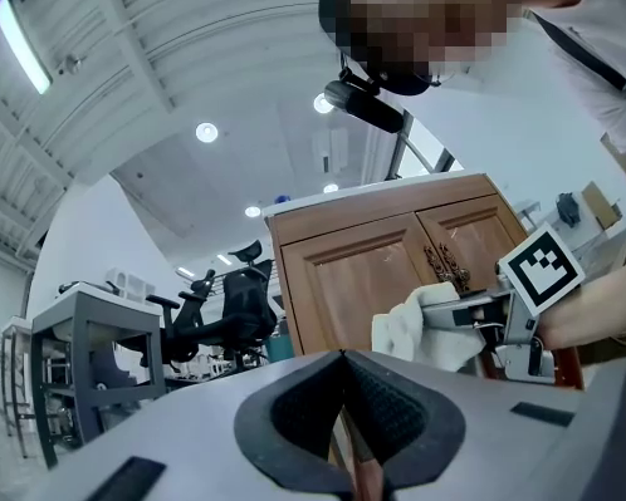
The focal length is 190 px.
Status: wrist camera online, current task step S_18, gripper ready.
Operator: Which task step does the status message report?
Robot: The status message reports task step S_18.
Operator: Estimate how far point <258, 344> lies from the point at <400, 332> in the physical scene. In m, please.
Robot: Somewhere around 1.34 metres.
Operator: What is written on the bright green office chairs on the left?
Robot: The office chairs are black, not green.
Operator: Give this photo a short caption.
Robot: Gripper's view of a workspace with a wooden cabinet
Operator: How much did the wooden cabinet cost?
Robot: I can't tell the cabinet's price from the photo.
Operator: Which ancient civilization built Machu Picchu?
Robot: The Inca
